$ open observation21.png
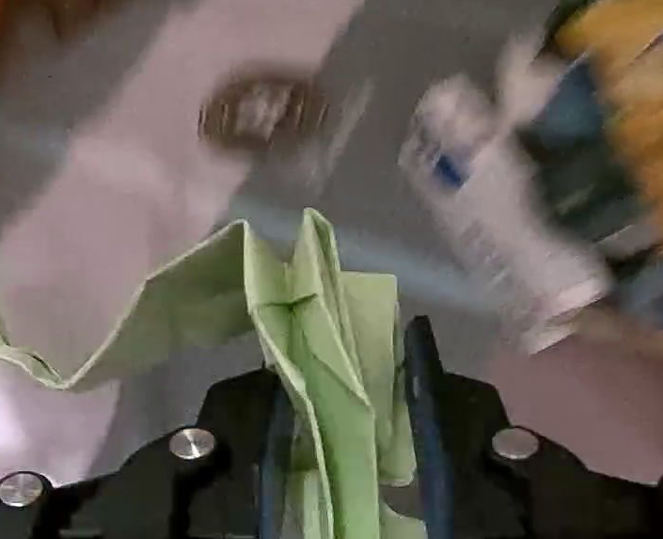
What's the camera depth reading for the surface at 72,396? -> 263 mm
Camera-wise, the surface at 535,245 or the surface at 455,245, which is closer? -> The surface at 535,245
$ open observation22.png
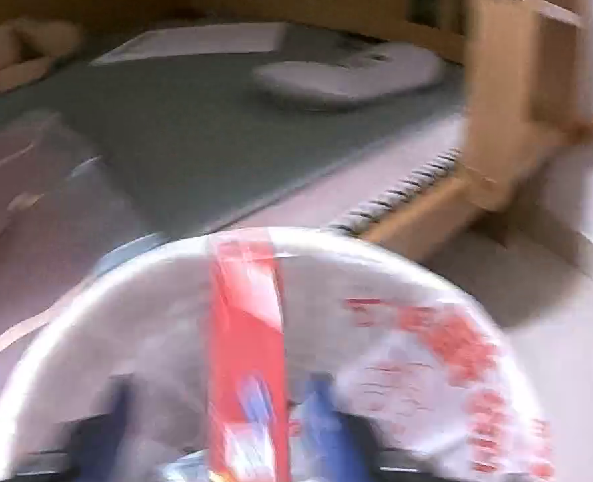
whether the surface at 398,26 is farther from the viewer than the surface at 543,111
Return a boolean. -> True
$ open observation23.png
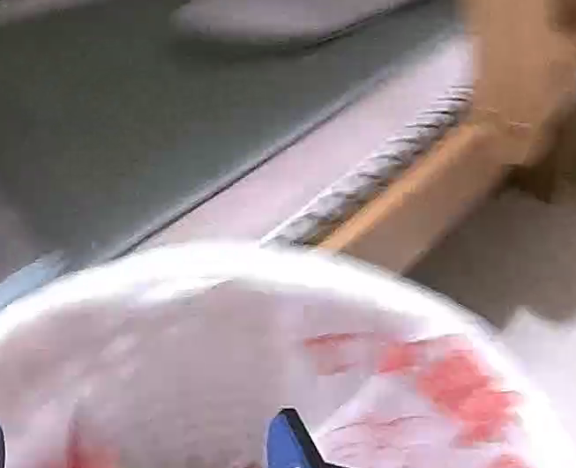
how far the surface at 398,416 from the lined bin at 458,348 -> 53 mm
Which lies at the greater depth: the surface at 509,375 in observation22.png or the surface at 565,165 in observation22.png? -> The surface at 565,165 in observation22.png
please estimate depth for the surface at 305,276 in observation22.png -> 252 mm
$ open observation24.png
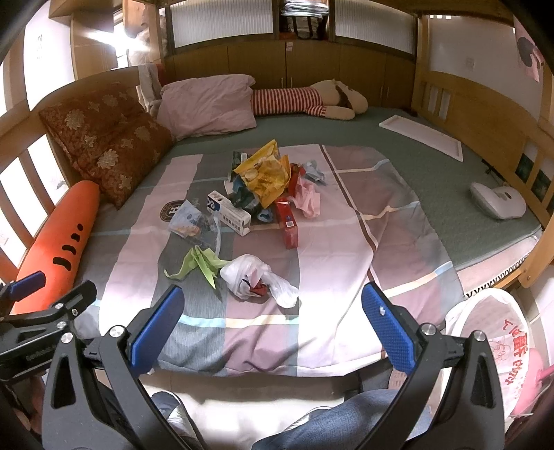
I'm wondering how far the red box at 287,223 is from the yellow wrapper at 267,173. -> 128 mm
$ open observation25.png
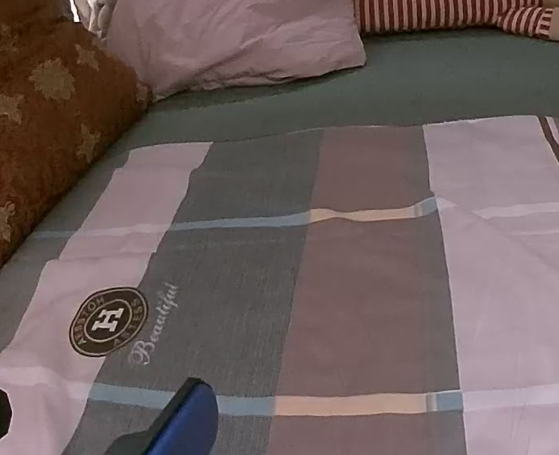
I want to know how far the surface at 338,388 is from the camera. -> 318 mm
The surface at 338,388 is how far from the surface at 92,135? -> 524 mm
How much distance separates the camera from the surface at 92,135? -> 671 mm
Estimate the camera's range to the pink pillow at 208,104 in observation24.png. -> 860 mm
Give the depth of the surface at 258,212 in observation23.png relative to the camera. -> 398 mm
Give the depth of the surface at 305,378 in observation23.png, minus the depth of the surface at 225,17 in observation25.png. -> -573 mm
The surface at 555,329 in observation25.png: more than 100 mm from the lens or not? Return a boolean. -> True
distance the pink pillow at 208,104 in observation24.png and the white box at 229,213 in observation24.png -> 728 mm
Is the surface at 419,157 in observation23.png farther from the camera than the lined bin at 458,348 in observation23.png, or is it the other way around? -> The surface at 419,157 in observation23.png
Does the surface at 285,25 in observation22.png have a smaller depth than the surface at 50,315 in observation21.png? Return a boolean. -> False
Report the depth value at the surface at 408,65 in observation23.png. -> 575 mm
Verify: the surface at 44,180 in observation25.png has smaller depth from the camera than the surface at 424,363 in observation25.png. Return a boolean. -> False
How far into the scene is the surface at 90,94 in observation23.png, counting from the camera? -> 571 mm
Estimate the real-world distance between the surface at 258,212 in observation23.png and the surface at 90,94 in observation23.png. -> 298 mm
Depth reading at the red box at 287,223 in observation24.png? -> 377 mm
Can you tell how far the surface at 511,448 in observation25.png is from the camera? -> 248 mm
